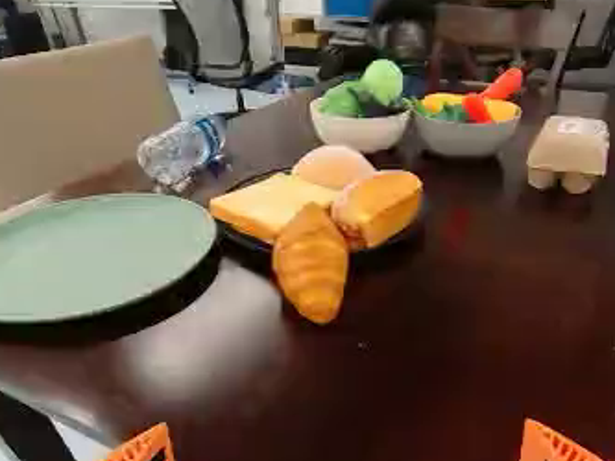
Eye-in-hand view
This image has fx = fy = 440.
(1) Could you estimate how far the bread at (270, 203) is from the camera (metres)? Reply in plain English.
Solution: Roughly 0.501 metres from the viewpoint.
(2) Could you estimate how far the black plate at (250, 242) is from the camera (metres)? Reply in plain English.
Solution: Roughly 0.472 metres from the viewpoint.
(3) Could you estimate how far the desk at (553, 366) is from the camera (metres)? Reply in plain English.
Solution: Roughly 0.307 metres from the viewpoint.
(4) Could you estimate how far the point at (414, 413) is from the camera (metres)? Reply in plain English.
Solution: Roughly 0.276 metres from the viewpoint.
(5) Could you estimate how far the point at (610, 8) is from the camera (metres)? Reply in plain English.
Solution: Roughly 2.694 metres from the viewpoint.
